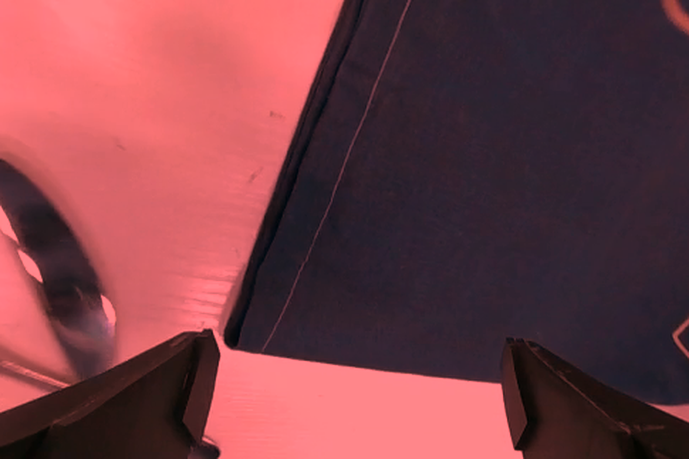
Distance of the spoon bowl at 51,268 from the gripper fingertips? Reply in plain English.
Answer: 12.5cm away.
